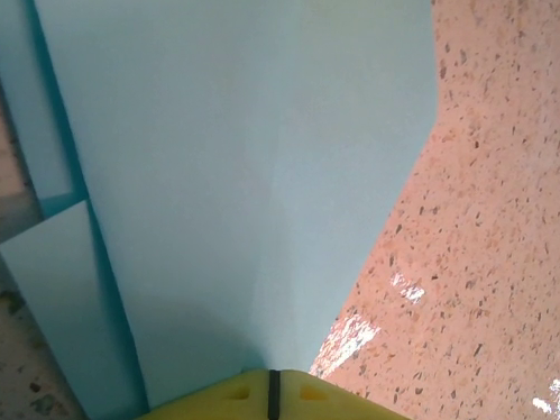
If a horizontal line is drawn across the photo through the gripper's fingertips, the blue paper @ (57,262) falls above it.
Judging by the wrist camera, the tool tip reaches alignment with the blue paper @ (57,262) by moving up.
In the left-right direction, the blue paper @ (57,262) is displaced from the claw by 3.2 cm to the left.
